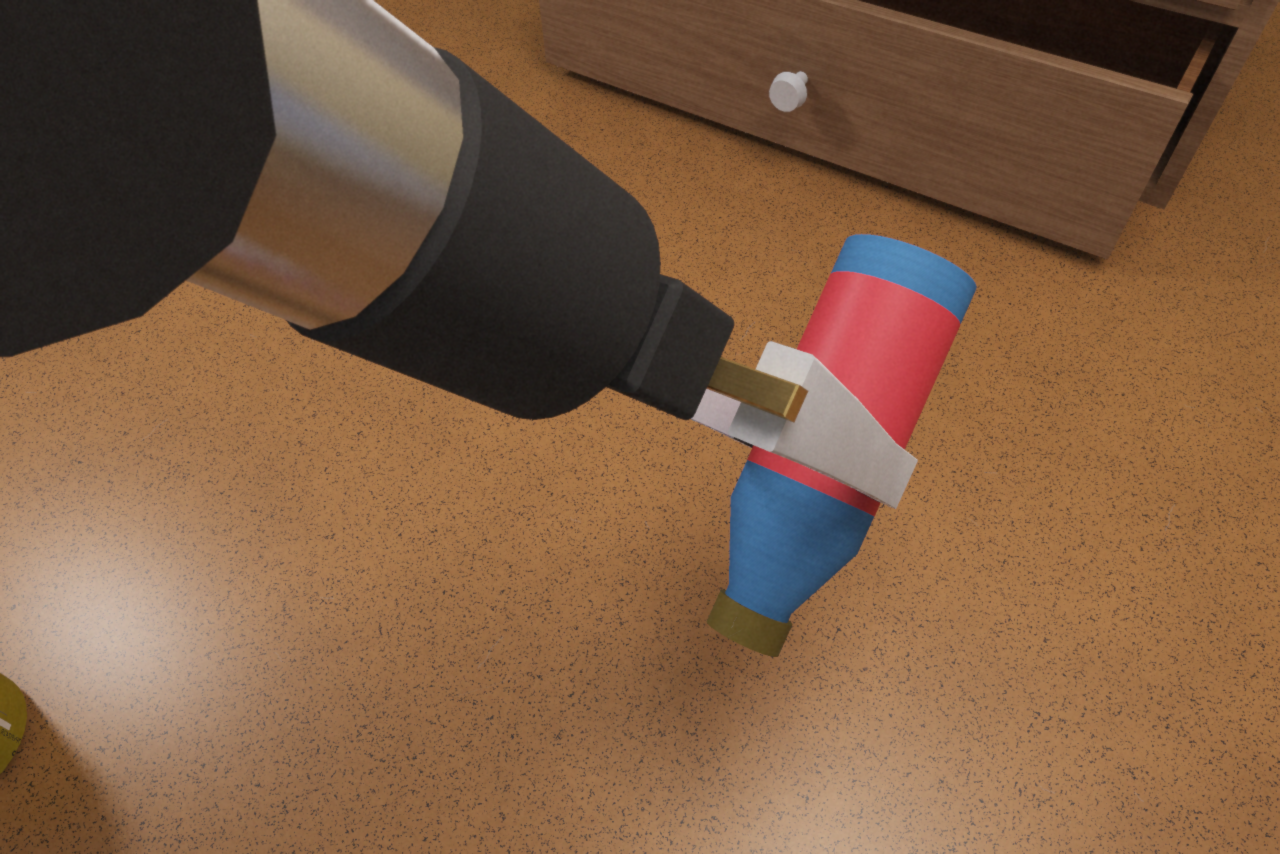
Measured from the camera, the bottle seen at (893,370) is 31.4 centimetres away.
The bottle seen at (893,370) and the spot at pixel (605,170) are 46.4 centimetres apart.
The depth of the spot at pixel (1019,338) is 59.8 centimetres.
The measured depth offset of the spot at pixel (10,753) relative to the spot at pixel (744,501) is 10.8 centimetres.
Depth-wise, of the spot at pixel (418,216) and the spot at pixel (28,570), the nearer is the spot at pixel (418,216).
